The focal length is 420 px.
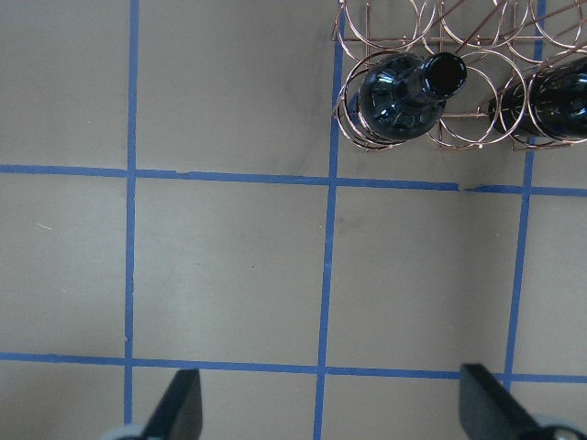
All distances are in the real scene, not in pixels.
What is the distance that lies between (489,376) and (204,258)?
43.0cm

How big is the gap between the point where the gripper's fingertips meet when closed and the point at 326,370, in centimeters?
40.5

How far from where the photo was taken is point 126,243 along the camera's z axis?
524 millimetres

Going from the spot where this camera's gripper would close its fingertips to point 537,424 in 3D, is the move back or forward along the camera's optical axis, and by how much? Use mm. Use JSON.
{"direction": "back", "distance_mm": 48}

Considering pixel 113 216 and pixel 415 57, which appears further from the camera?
pixel 113 216

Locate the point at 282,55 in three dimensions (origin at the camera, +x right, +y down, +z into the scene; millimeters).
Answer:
(-19, -192, 503)

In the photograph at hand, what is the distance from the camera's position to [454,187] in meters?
0.519

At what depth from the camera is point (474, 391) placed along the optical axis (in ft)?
0.434

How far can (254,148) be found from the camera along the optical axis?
20.22 inches

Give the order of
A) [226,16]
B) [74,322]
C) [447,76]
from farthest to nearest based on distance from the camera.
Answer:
[74,322] > [226,16] > [447,76]

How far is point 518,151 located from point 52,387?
64.9 centimetres

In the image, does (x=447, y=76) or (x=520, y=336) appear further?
(x=520, y=336)

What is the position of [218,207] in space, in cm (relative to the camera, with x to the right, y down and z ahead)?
(-9.8, -1.2, 52.0)

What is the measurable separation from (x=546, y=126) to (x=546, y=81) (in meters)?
0.041

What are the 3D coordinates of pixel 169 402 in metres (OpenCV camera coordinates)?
(-0.037, 0.053, 0.121)

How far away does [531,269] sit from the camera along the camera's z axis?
528 mm

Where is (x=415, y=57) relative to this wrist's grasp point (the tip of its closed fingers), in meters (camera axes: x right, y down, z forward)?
(0.085, -0.191, 0.186)

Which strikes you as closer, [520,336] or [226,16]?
[226,16]

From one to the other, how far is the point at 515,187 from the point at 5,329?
664 mm

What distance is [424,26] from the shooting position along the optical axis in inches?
19.77

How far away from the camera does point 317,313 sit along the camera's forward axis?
533 mm

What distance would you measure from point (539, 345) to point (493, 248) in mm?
140

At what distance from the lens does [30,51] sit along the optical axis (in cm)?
50.2

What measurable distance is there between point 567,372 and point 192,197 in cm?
52.6

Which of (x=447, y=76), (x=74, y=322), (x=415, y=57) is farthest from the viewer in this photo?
(x=74, y=322)

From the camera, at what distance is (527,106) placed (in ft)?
1.316

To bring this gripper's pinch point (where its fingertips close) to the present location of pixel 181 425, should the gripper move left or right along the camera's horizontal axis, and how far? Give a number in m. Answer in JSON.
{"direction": "left", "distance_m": 0.044}
